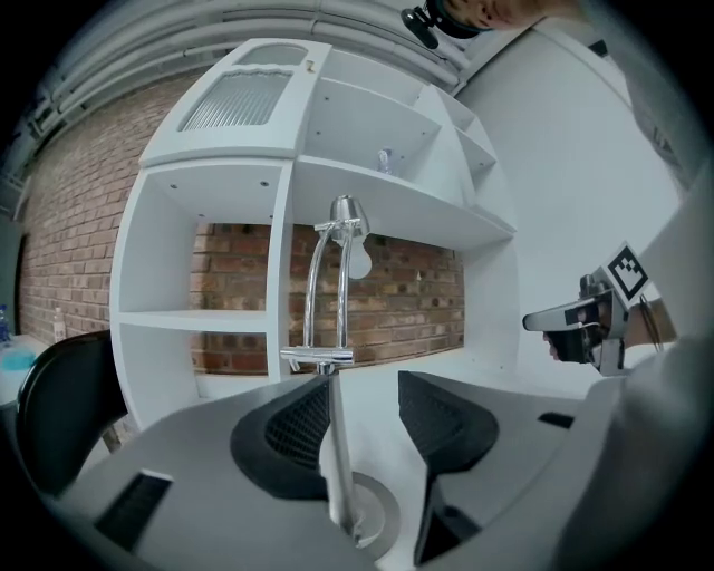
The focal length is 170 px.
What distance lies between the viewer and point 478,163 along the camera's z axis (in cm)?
49.1

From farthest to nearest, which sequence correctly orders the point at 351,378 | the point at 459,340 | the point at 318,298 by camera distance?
the point at 459,340, the point at 318,298, the point at 351,378

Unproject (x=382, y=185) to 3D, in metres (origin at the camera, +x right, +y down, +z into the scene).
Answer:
(0.043, -0.192, 0.288)

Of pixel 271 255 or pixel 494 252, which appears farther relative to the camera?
pixel 494 252

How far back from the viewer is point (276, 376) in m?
0.19

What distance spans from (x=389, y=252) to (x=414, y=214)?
0.749 ft

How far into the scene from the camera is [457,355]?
0.61m

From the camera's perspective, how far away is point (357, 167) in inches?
9.94

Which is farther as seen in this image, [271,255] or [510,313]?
[510,313]

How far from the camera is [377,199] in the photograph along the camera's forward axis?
333 mm

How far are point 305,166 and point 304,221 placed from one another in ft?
0.68

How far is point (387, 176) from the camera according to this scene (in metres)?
0.27

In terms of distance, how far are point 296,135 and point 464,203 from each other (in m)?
0.39

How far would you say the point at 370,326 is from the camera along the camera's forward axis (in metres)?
0.57

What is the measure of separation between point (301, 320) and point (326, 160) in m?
0.42

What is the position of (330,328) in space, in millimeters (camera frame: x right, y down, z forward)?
(-90, 131, 520)

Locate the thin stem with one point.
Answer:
(331, 447)

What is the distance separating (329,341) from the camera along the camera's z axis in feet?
1.69
